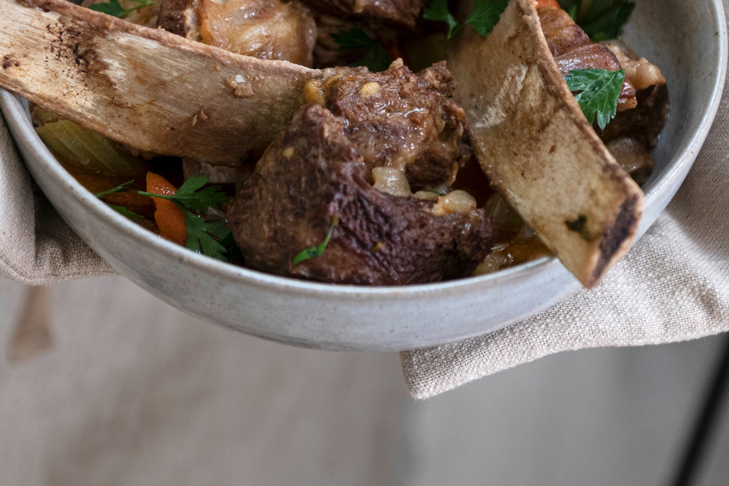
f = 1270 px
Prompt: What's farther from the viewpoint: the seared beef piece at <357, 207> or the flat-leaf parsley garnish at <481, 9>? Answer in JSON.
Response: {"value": "flat-leaf parsley garnish"}

